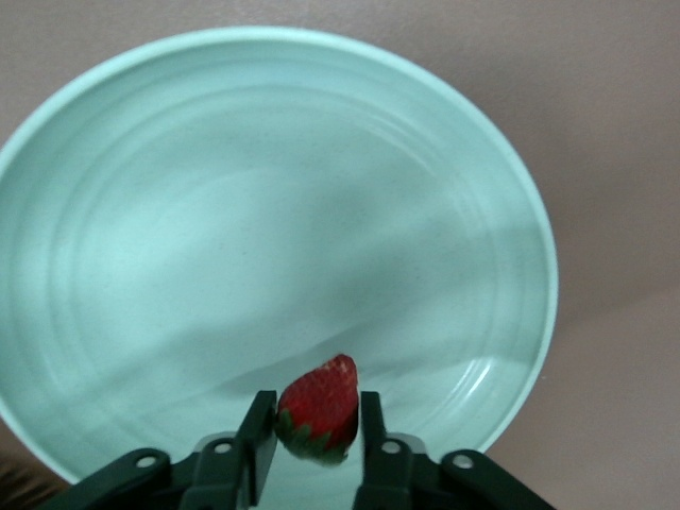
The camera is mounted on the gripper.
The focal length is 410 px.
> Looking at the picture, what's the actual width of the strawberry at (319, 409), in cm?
2.8 cm
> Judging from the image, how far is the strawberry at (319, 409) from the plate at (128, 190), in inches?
3.8 in
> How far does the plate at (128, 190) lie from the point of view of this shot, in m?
0.135 m
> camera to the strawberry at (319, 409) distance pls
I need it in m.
0.140 m
